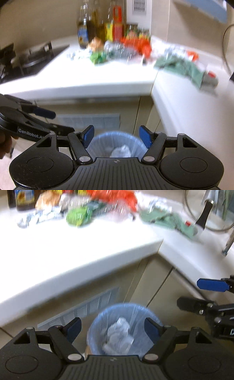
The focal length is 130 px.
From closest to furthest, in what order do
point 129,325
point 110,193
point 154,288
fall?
1. point 110,193
2. point 154,288
3. point 129,325

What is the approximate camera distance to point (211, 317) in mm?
114

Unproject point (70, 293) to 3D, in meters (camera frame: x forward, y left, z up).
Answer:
(0.237, 0.089, -0.016)

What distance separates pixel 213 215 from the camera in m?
0.53

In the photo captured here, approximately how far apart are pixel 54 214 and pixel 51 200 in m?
0.08

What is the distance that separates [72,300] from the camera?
0.26 meters

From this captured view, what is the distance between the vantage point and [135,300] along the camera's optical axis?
0.49 metres

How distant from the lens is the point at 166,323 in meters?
0.40

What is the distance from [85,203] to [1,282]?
0.28 metres

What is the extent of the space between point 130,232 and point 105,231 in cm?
5.4

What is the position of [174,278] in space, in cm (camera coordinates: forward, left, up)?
(32.1, -15.2, 1.7)

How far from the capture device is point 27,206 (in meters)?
0.28

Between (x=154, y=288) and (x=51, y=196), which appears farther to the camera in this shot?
(x=154, y=288)

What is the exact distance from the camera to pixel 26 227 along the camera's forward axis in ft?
0.72

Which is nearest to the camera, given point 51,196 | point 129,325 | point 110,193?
point 51,196

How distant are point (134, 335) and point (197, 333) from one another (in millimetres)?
456

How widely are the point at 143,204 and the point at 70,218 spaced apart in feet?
0.75

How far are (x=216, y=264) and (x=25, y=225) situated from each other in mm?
484

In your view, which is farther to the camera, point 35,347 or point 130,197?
point 130,197

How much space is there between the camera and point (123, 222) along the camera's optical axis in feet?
0.97

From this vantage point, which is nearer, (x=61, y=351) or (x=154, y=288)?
(x=61, y=351)

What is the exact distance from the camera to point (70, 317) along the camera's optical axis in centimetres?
30.1

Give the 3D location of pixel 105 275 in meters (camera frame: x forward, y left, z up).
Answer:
(0.276, 0.024, 0.020)
